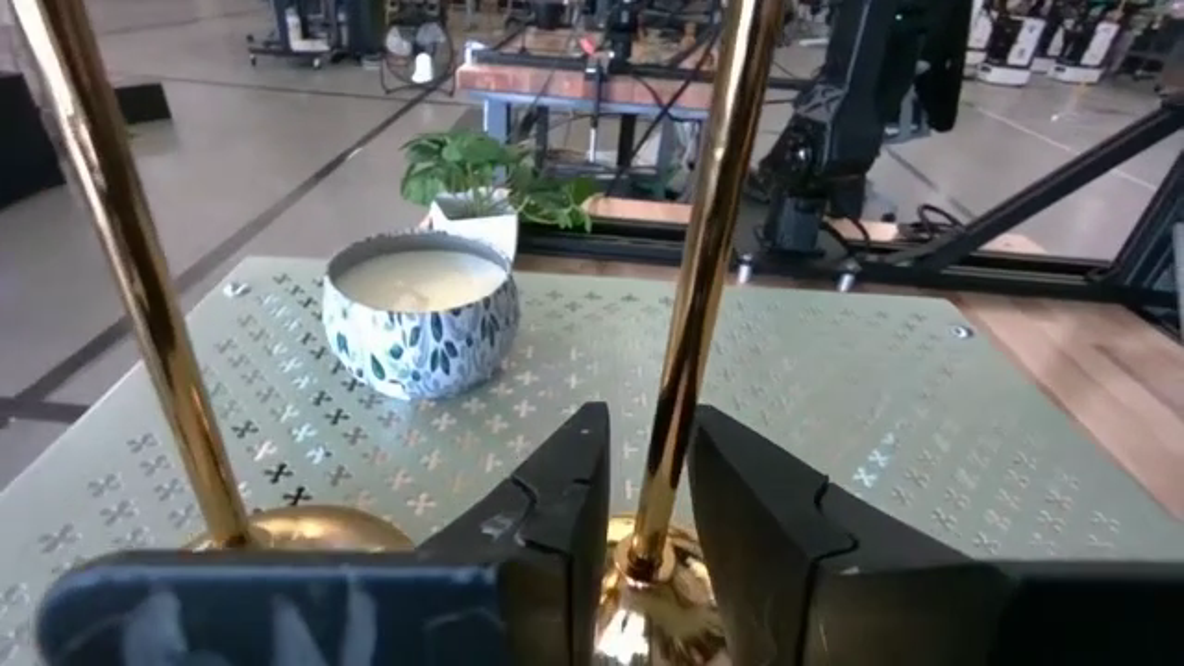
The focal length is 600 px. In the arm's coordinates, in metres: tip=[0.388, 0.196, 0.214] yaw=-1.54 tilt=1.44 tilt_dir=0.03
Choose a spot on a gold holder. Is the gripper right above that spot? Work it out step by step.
Gold holder: at (309, 528)
Where the gripper would land: (637, 621)
Offset right in the image ≈ -0.071 m
Offset up in the image ≈ 0.005 m
Image right, in the arm's axes = (cos(yaw), sin(yaw)) = (cos(-1.54), sin(-1.54)) = (0.031, -1.000)
Image up, in the arm's axes = (-sin(yaw), cos(yaw)) = (1.000, 0.031)
Move = offset right · image right + offset up · image up = -0.071 · (0.031, -1.000) + 0.005 · (1.000, 0.031) = (0.003, 0.071) m
Target = tip + move = (0.388, 0.196) + (0.003, 0.071) = (0.391, 0.267) m
Distance to move = √(0.003² + 0.071²) = 0.071 m
Lined up (within 0.02 m)? 0.071 ≥ 0.02, so no
